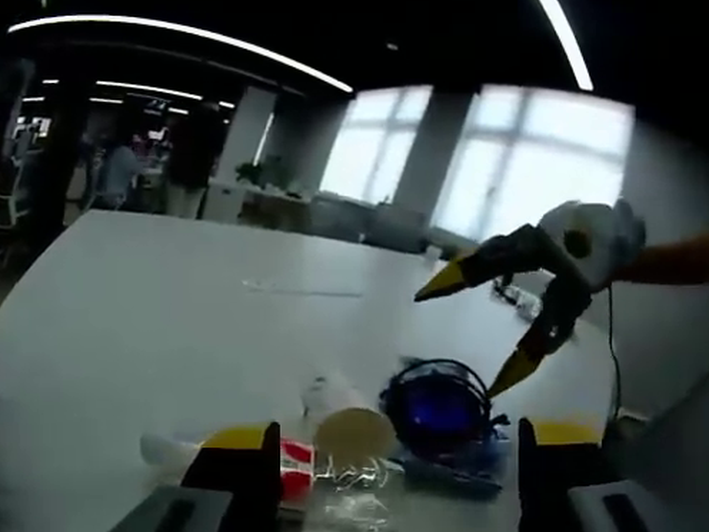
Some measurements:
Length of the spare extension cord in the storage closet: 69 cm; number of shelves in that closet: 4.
1. What distance is there between pixel (589, 149) and pixel (541, 168) in cm?
52
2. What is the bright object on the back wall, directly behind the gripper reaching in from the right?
A large window
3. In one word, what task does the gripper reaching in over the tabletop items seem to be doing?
Grasping
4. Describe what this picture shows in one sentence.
A wide-angle view of a white table in a dim office, with a cluster of small items near the camera's gripper jaws and another yellow-tipped gripper reaching in from the right.
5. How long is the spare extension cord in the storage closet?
The spare extension cord is 69 cm long.
6. Calculate the distance from the white table @ (160, 302) to pixel (362, 250). [cm]
98
